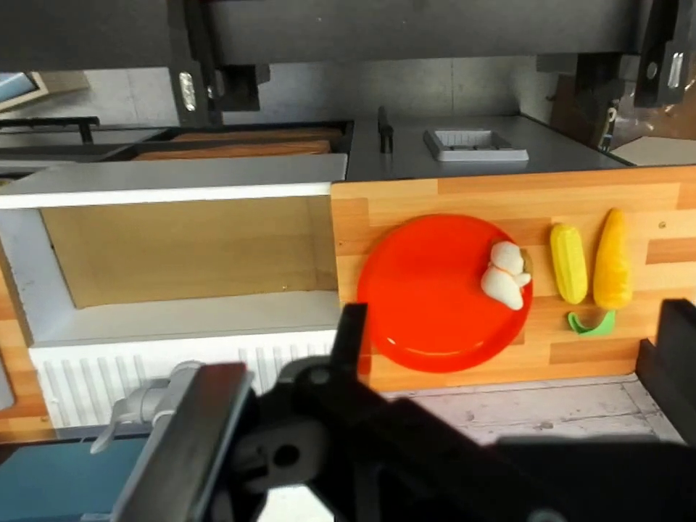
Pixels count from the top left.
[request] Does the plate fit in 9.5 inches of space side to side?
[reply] Yes
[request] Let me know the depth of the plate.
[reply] 22 inches
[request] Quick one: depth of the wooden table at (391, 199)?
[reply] 21 inches
